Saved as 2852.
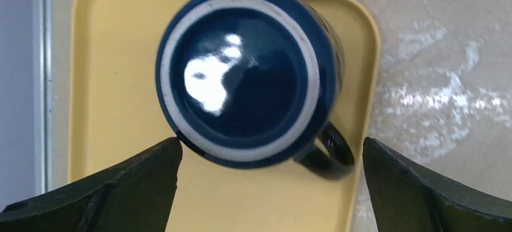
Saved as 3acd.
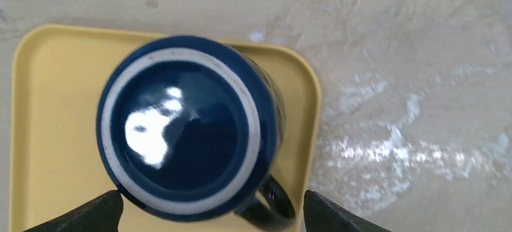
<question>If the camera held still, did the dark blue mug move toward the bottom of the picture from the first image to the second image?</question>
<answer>yes</answer>
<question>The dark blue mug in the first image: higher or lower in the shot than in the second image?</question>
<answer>higher</answer>
